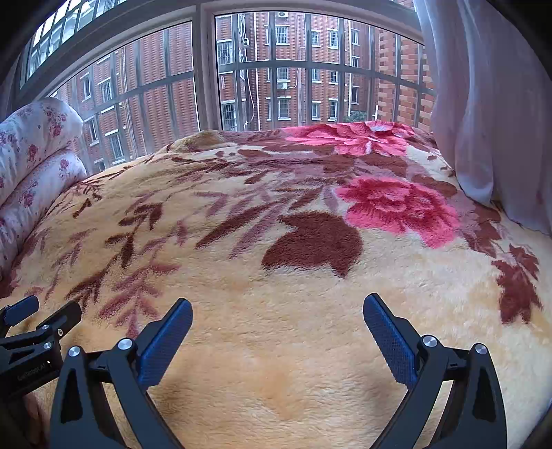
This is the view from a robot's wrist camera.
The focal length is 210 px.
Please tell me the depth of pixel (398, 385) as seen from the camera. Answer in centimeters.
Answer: 8.5 centimeters
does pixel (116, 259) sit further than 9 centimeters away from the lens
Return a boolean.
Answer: true
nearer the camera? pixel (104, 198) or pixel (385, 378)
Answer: pixel (385, 378)
